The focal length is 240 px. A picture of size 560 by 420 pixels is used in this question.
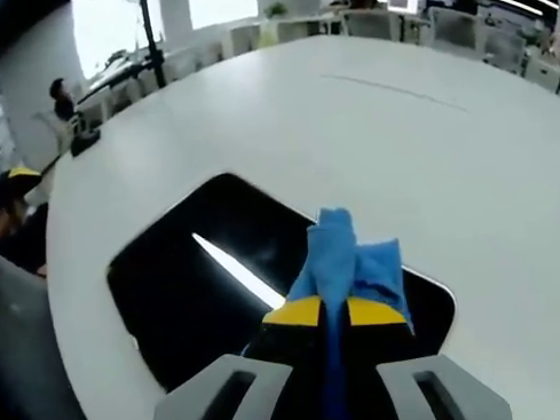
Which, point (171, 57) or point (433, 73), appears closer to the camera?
point (433, 73)

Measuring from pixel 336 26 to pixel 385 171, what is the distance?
13.326ft

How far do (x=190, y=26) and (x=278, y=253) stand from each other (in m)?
5.32

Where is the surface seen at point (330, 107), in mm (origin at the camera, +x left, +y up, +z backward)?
(-69, 147, -318)

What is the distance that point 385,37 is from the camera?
141.2 centimetres

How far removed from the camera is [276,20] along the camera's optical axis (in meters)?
3.12

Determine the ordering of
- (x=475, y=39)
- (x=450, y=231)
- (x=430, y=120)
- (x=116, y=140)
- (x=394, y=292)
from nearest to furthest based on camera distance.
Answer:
(x=394, y=292), (x=450, y=231), (x=430, y=120), (x=116, y=140), (x=475, y=39)

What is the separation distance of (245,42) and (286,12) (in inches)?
39.52

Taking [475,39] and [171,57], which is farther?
[171,57]

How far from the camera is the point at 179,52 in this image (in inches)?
139.74

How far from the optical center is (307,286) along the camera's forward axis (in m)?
0.12

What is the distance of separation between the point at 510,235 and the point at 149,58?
1.08m

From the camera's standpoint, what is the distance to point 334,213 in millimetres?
138

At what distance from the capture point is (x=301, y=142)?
26.1 centimetres

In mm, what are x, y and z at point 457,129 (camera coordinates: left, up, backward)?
(-227, 103, -240)

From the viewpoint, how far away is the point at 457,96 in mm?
312

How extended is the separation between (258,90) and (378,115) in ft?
0.77

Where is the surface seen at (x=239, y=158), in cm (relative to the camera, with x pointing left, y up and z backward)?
(4.5, 5.6, -26.0)

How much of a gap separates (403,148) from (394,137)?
0.076 feet

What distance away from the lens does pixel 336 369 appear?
0.255ft

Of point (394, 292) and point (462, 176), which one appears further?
point (462, 176)

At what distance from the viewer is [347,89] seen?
0.36 meters

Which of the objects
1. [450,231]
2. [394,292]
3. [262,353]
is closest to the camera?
[262,353]
